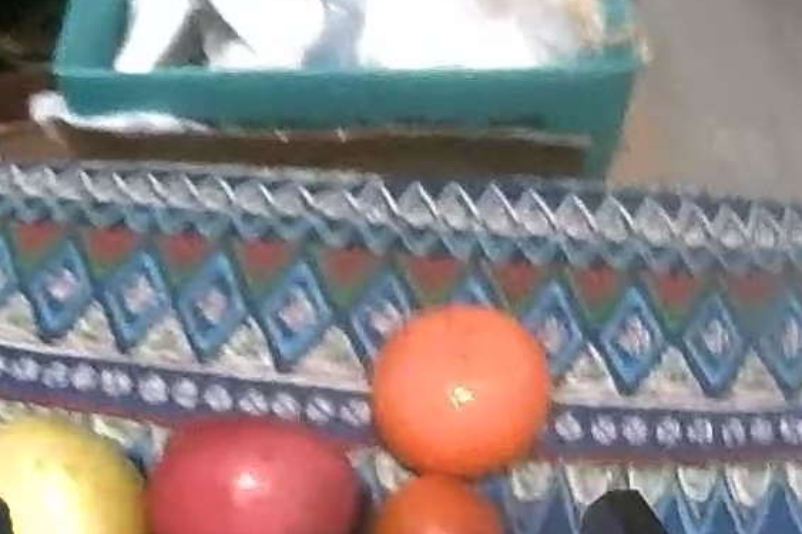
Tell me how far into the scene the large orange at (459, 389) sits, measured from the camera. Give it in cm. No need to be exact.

30 cm

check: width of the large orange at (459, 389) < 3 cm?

no

